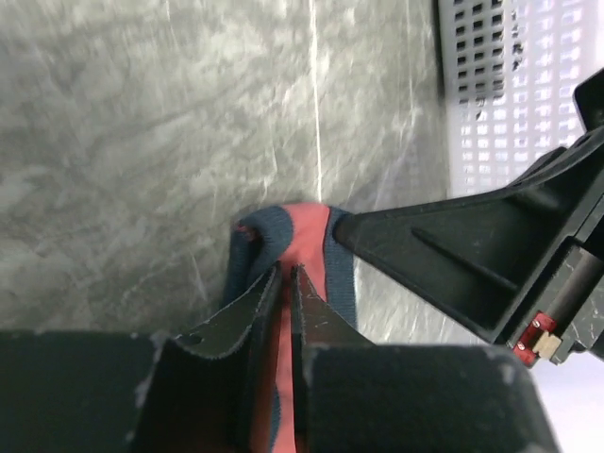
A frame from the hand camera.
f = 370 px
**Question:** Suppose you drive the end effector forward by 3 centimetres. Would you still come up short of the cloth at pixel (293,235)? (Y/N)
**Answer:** N

